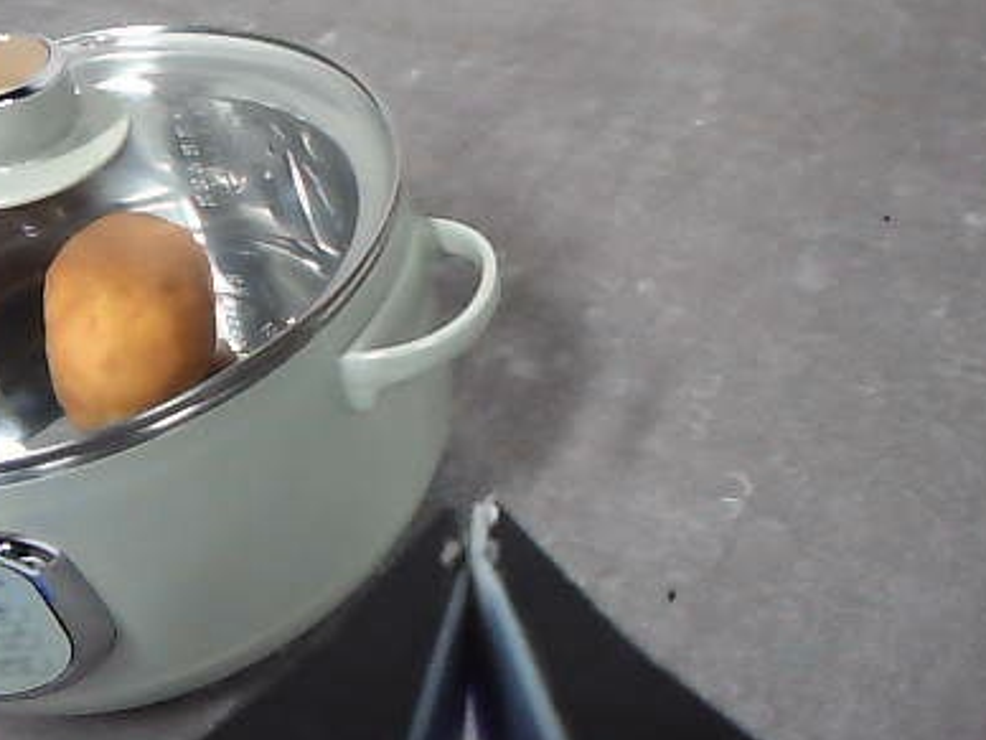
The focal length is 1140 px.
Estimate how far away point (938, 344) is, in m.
0.483
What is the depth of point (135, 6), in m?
0.815
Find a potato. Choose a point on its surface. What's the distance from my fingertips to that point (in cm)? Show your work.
Where the fingertips would meet: pixel (471, 535), depth ≈ 13.4 cm
Potato: pixel (128, 280), depth ≈ 40.2 cm
Ahead = object depth − fingertip depth = 40.2 − 13.4 = 26.8 cm
Right of the fingertips ≈ -12.1 cm
Down from the fingertips ≈ -3.8 cm
Straight-line distance = √(ahead² + right² + down²) = √(26.8² + (-12.1)² + (-3.8)²) = 29.6 cm
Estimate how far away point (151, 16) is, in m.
0.802
